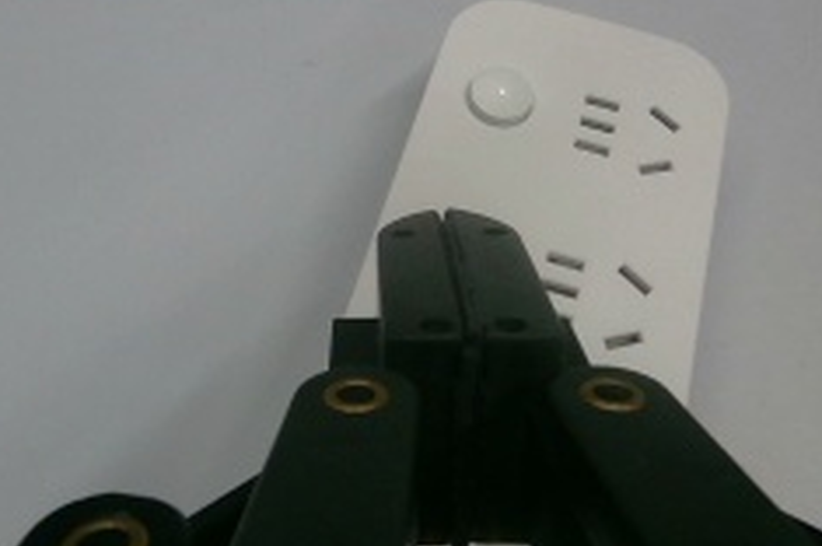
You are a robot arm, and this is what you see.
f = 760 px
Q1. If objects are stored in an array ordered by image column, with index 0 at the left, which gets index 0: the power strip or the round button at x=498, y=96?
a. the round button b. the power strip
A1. a

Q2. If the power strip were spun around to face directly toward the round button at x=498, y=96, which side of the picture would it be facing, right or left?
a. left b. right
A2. a

